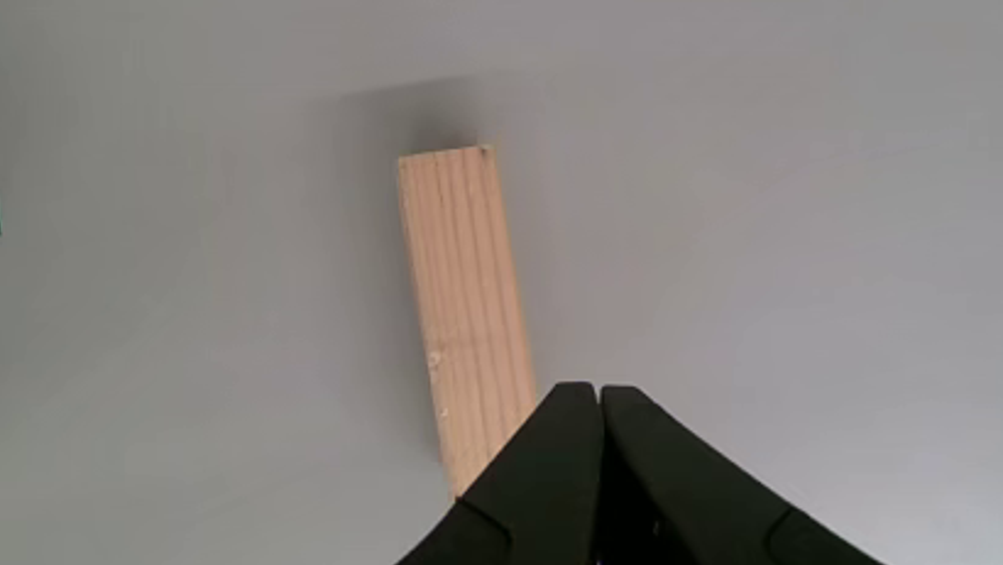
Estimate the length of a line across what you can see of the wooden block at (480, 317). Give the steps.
Physical size ≈ 3.4 cm
Endpoints: (423, 327), (519, 311)
Size in the image = √((519 − 423)² + (327 − 311)²) = 97 px
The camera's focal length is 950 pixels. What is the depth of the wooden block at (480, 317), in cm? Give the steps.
Depth = focal length × physical size / size in the image = 950 × 3.4 / 97 = 33.3 cm
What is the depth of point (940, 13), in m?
0.399
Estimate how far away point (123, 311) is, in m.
0.379
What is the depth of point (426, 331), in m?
0.326
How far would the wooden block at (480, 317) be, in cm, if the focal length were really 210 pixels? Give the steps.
Depth = focal length × physical size / size in the image = 210 × 3.4 / 97 = 7.4 cm
